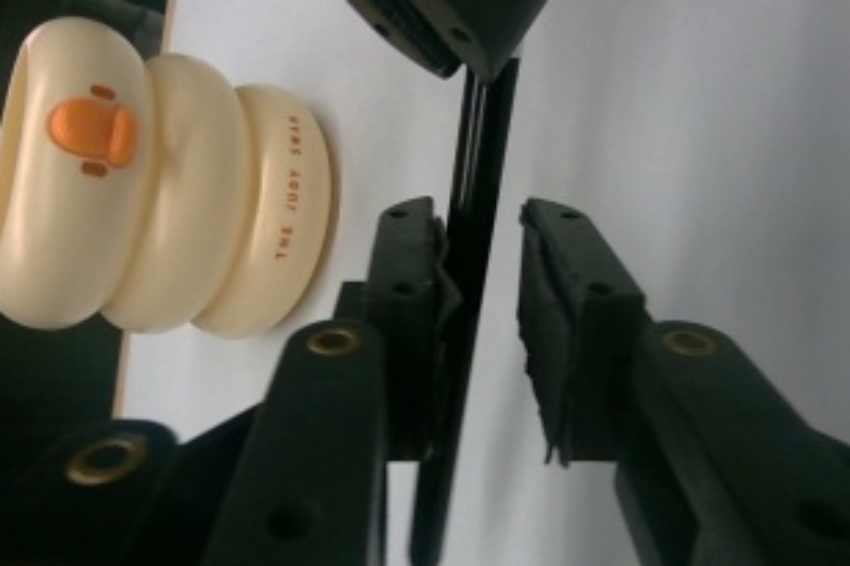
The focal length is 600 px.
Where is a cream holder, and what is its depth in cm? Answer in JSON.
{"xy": [161, 200], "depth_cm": 18.2}
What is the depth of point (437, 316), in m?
0.088
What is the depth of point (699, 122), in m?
0.125
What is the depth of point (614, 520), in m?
0.125
